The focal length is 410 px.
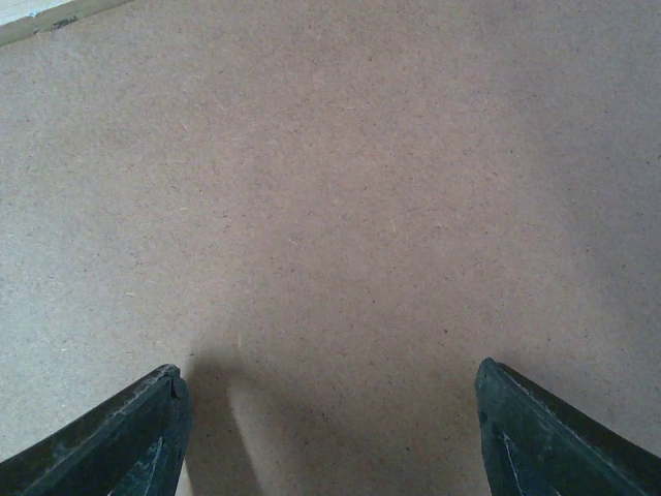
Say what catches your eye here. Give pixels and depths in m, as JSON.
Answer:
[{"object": "board", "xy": [331, 187], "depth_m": 0.124}]

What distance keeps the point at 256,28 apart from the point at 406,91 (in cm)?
5.5

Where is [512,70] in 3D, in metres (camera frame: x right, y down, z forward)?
(0.058, -0.057, 0.128)

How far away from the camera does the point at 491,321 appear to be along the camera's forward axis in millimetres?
114

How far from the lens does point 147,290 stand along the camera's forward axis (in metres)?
0.116

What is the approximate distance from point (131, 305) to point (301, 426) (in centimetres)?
5.9

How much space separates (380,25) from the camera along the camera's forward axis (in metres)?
0.134

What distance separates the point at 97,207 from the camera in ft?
0.407

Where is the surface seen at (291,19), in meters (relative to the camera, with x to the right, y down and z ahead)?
(-0.014, -0.078, 0.135)

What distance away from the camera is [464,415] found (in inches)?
4.31

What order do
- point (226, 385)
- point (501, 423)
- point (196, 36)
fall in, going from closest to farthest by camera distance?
1. point (501, 423)
2. point (226, 385)
3. point (196, 36)

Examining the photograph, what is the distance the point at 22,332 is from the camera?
0.384 ft

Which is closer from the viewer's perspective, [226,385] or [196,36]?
[226,385]

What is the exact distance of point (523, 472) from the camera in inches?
3.11

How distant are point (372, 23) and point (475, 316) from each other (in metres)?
0.100

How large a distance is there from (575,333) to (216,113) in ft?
0.419

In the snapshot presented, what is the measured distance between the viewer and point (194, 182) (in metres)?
0.125
